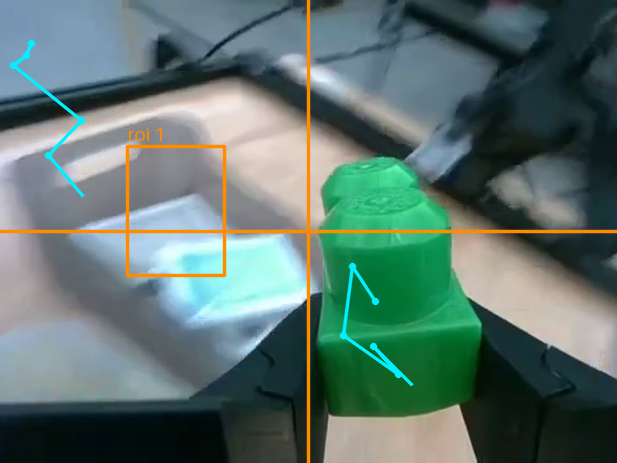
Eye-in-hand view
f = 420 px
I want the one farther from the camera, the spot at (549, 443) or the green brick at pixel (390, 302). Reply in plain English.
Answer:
The farther one is the green brick at pixel (390, 302).
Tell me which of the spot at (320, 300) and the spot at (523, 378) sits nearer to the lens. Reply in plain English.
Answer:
The spot at (523, 378) is nearer the lens.
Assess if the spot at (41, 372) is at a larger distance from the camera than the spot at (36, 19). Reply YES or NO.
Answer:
NO
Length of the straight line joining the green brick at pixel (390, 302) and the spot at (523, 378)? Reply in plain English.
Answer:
Looks like 2.6 cm.
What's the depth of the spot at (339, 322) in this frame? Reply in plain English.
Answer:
It's about 8.2 cm away.
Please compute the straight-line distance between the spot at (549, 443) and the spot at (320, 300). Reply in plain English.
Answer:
I get 5.7 cm.
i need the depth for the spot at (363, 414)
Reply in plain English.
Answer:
Estimated at 8.3 cm.
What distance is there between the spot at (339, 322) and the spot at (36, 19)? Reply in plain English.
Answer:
Somewhere around 298.1 cm.
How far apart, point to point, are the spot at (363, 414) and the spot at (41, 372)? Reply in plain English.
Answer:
Close to 17.0 cm.
